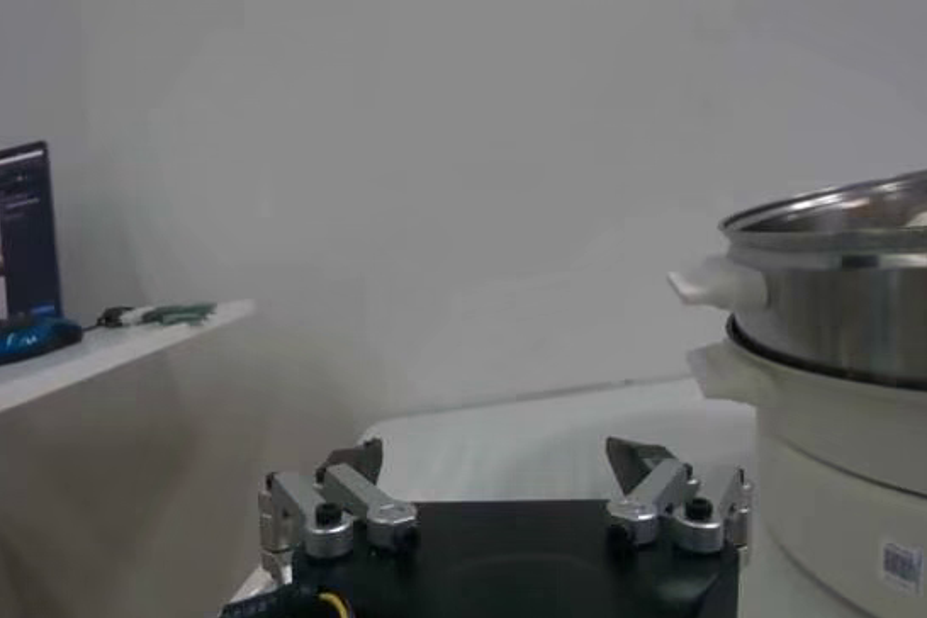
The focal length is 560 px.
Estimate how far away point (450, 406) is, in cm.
77.5
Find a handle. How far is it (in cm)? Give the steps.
Pixel: (720, 282)
Edges: (669, 283), (764, 283)
Span in the image = 764 - 669 = 95 px
True span ~ 5.7 cm
Depth = focal length * true span / span in the image = 560 * 5.7 / 95 = 33.6 cm
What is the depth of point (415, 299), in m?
0.746
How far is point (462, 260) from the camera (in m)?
0.724
